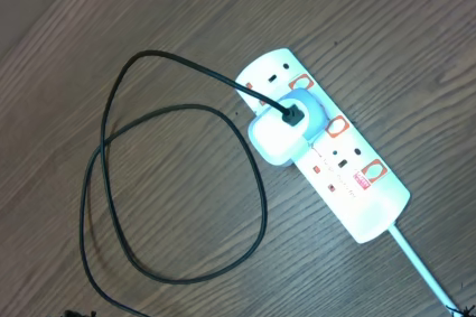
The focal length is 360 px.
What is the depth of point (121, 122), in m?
0.43
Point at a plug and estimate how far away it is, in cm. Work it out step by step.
Location: (283, 133)
Opposite edges: (258, 151), (320, 104)
Apparent span = √((320 - 258)² + (151 - 104)²) = 78 px
Physical span ≈ 6.7 cm
Distance = focal length · physical span / apparent span = 360 · 6.7 / 78 = 30.9 cm
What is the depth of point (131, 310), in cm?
42.1
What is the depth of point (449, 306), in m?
0.33
